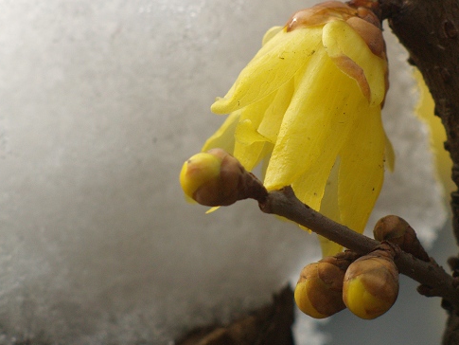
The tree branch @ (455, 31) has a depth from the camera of 9 cm.
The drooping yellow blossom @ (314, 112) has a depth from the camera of 8 cm.
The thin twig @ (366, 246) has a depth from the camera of 7 cm.
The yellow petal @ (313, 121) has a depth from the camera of 8 cm.
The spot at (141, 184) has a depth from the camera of 11 cm.
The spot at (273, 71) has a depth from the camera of 8 cm.
